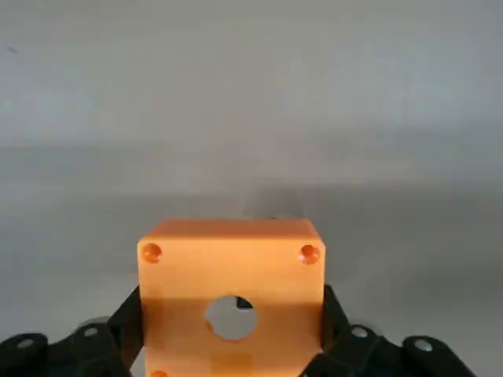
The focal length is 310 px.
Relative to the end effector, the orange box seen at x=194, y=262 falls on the left.
